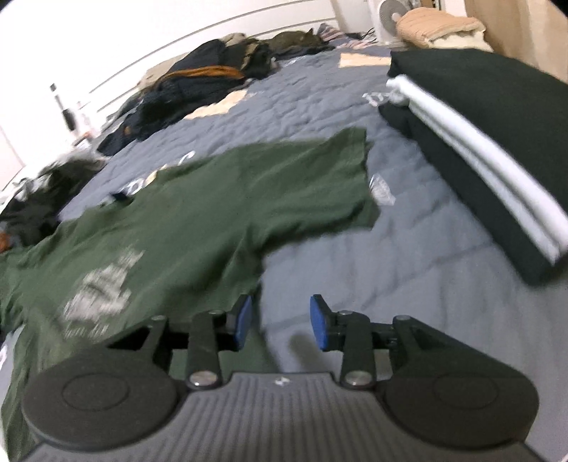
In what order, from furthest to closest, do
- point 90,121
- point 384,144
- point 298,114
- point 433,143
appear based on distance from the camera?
point 90,121, point 298,114, point 384,144, point 433,143

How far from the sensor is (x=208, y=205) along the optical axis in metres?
0.329

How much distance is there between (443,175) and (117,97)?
6.247 ft

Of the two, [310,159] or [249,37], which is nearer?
[310,159]

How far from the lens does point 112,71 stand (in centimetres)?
122.1

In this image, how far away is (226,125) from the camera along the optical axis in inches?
21.31

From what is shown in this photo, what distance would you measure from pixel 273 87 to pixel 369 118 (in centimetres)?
42.0

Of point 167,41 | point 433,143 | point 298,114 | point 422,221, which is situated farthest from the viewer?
point 167,41

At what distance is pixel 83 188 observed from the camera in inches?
24.45

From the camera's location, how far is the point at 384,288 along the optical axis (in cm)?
19.4

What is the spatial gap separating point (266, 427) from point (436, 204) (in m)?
0.262

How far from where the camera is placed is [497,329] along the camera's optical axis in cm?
13.8

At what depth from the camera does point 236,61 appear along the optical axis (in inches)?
31.37

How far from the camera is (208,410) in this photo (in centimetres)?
4.5

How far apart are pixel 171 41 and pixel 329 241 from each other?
66.44 inches

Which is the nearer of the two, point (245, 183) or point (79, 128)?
point (245, 183)

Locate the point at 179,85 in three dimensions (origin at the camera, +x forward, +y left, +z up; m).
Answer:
(0.718, 0.338, 0.506)

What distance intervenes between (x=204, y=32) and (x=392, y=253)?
167.3 cm

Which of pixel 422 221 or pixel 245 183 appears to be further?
pixel 245 183

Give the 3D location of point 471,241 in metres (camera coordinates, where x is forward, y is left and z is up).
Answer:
(0.193, -0.171, -0.003)

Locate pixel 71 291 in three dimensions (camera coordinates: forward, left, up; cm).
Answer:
(29.9, 31.7, -8.0)

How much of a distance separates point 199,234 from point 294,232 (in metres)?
0.119

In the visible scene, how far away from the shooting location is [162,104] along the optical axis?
70.9 centimetres
